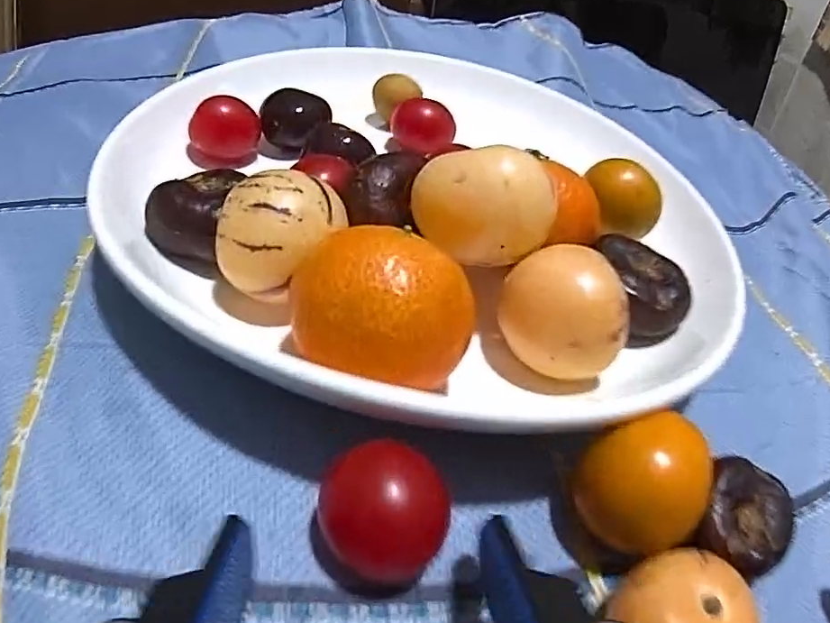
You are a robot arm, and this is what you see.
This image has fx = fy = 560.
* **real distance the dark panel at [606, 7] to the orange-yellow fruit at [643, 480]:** 94.3 in
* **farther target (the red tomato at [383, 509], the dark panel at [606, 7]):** the dark panel
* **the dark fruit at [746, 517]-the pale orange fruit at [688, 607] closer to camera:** the pale orange fruit
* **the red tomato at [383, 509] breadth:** 1.2 in
